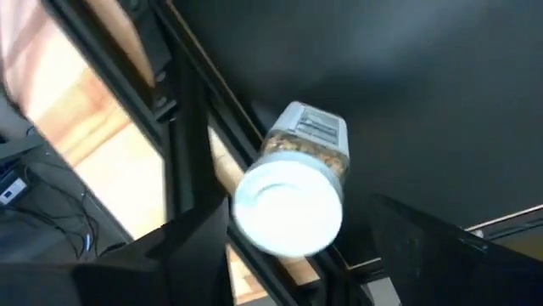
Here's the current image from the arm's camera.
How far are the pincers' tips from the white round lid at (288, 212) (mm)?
6 millimetres
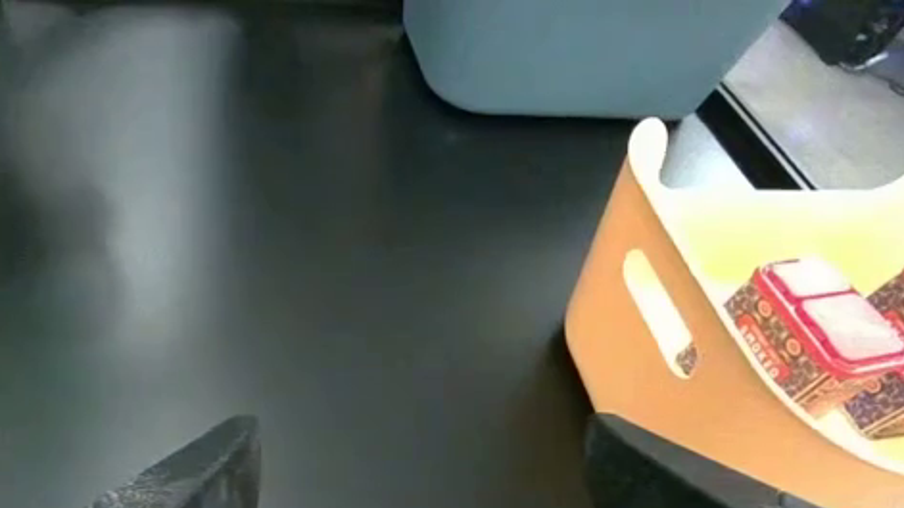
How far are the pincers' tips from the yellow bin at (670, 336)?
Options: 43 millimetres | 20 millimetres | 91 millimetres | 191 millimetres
191 millimetres
